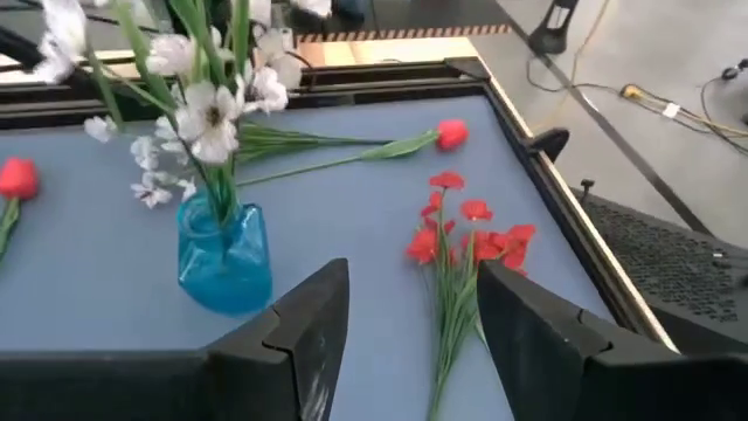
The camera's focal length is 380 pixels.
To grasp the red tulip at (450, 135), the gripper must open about 1.7 in.
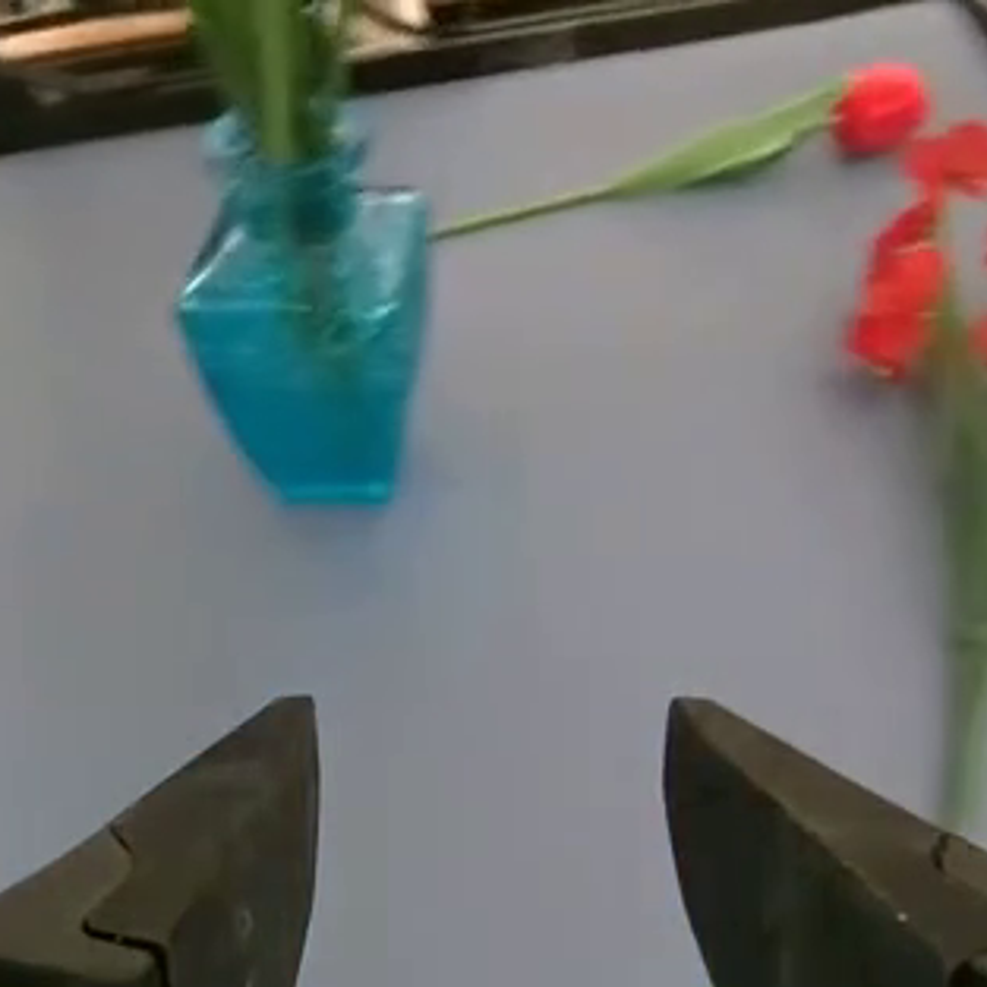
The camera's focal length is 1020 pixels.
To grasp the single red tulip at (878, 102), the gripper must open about 1.7 in.
